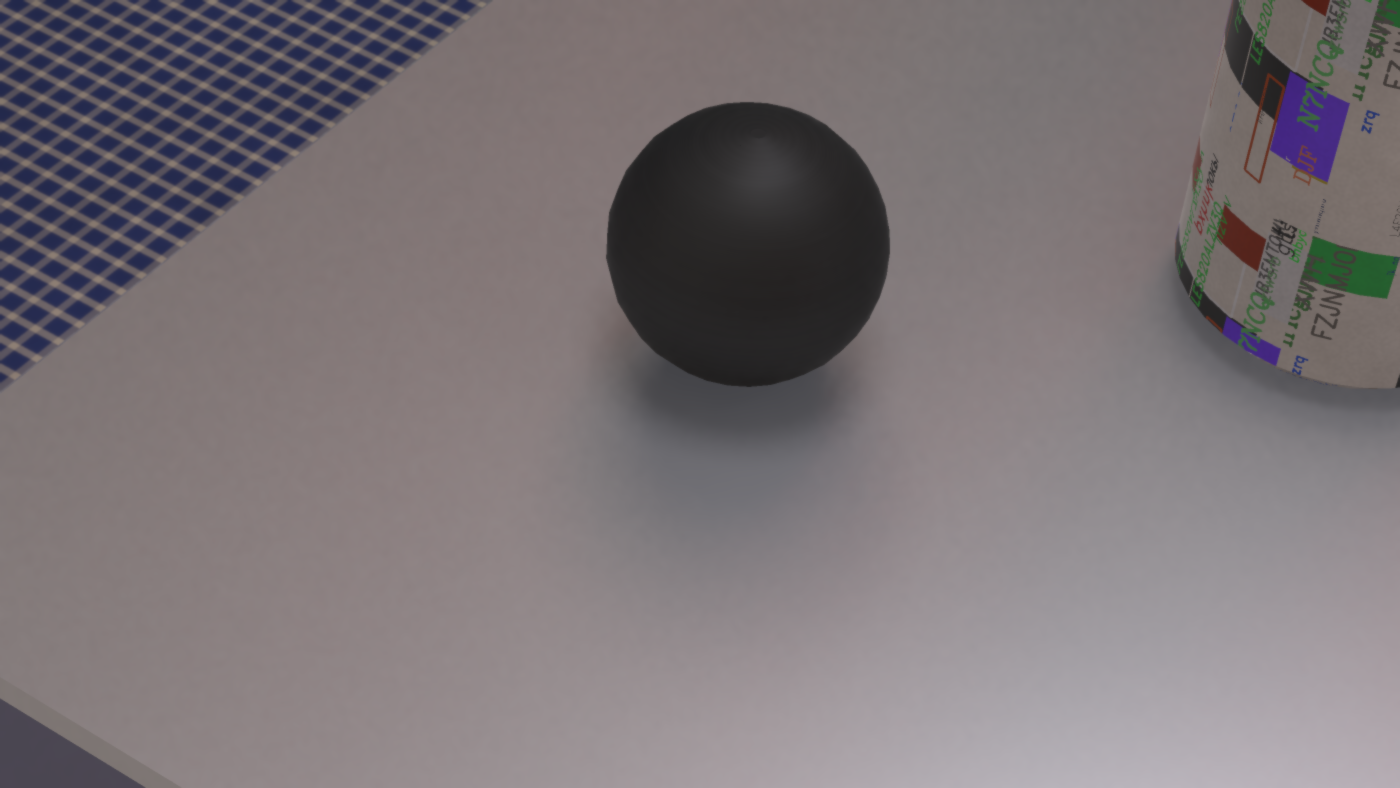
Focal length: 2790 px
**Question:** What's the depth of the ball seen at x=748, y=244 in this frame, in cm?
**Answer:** 44.6

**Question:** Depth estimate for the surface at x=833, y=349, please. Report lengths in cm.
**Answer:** 46.3

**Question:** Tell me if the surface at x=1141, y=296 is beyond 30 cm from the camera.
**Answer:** Yes

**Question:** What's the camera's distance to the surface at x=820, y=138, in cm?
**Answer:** 45.7

